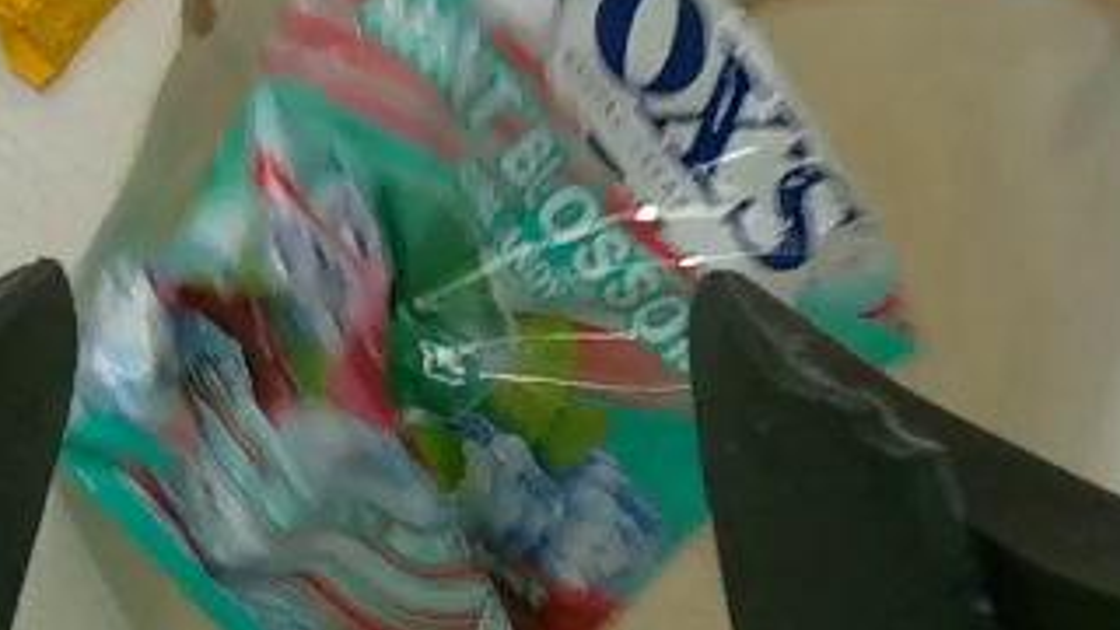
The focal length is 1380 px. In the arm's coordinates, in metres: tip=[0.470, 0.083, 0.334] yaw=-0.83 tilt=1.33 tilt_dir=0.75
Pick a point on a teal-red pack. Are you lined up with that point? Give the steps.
Teal-red pack: pixel (474, 379)
Going straight down, the gripper lands at: (423, 460)
Gap right in the image ≈ 0.008 m
Gap up in the image ≈ 0.015 m
Image right, in the arm's axes = (cos(yaw), sin(yaw)) = (cos(-0.83), sin(-0.83)) = (0.675, -0.738)
Image up, in the arm's axes = (-sin(yaw), cos(yaw)) = (0.738, 0.675)
Move = gap right * image right + gap up * image up = 0.008 * (0.675, -0.738) + 0.015 * (0.738, 0.675) = (0.016, 0.004) m
Goal = tip + move = (0.470, 0.083) + (0.016, 0.004) = (0.486, 0.087) m
Length of the move = sqrt(0.016^2 + 0.004^2) = 0.016 m
Lined up (within 0.02 m)? 0.016 < 0.02, so yes
